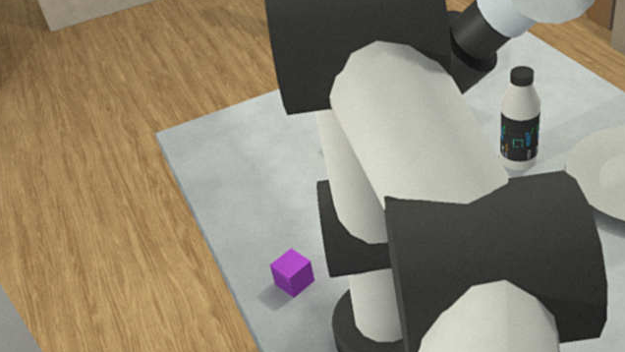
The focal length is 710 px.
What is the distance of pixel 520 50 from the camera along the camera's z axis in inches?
47.17

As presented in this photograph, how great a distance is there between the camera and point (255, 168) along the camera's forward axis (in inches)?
41.52

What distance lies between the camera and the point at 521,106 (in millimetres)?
901

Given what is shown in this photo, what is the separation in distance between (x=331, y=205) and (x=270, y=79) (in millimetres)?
2137

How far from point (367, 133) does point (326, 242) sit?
25.6 cm

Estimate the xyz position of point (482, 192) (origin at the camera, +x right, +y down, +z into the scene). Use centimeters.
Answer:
(8.9, 0.9, 36.9)

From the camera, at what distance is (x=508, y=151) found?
37.57 inches

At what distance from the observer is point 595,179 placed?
0.920 metres

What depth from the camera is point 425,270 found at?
0.348 meters

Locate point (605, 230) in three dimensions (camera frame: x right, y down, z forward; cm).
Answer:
(36.0, 6.7, 85.8)

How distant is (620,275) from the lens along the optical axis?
802 millimetres

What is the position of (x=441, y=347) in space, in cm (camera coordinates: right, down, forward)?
(6.1, 8.1, 33.7)

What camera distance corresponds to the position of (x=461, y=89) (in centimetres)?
68.9

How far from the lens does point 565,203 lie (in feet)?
1.165
